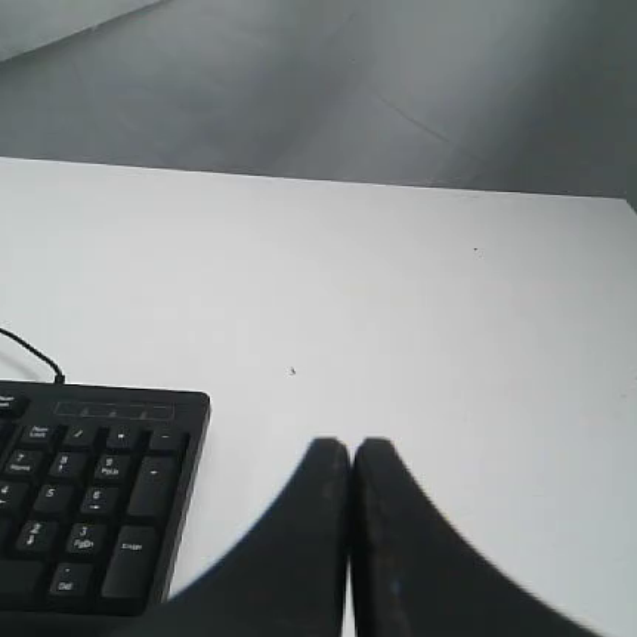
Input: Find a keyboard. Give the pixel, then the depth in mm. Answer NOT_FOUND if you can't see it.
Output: <19, 495>, 312mm
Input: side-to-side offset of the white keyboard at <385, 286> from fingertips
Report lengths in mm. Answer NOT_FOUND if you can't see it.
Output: NOT_FOUND
